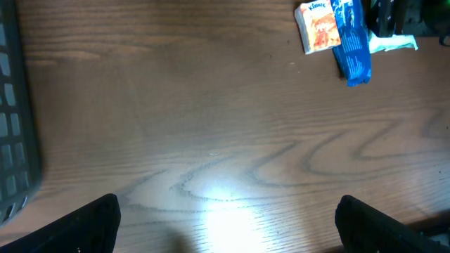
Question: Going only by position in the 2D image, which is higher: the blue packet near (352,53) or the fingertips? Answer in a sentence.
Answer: In the 2D image, the blue packet near (352,53) appears higher than the fingertips.

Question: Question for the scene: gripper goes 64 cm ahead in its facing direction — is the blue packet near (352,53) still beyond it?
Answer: No

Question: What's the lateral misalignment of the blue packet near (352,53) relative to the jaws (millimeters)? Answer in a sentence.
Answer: To be in line with the blue packet near (352,53), the fingertips should slide 196 mm to the right.

